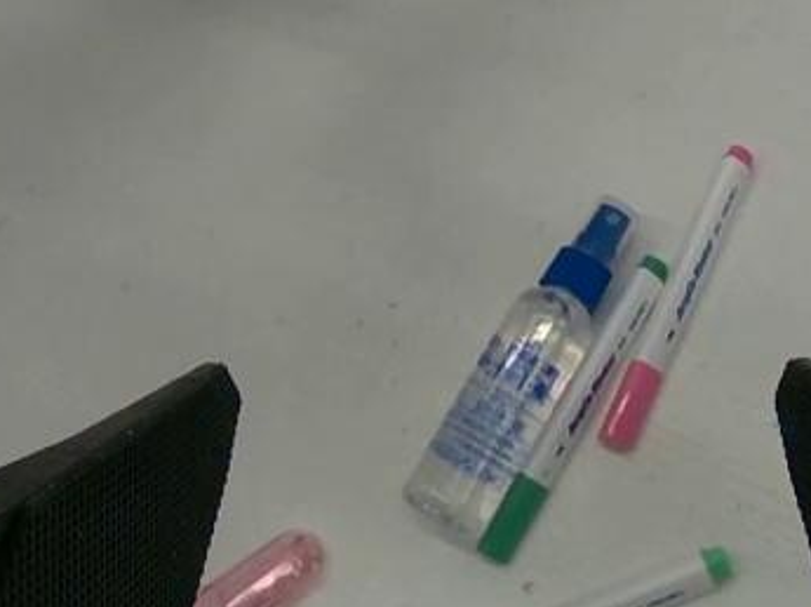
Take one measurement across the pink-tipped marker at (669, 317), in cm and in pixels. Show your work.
Real size ≈ 12.2 cm
Opposite edges: (613, 447), (743, 147)
Apparent size = √((743 − 613)² + (447 − 147)²) = 327 px
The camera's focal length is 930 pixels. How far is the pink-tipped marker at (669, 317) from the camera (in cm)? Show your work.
Depth = focal length × real size / apparent size = 930 × 12.2 / 327 = 34.7 cm
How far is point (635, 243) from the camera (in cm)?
35.5
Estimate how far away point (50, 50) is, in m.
0.50
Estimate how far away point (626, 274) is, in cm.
35.0
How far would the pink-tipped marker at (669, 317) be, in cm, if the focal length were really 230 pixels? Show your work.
Depth = focal length × real size / apparent size = 230 × 12.2 / 327 = 8.6 cm
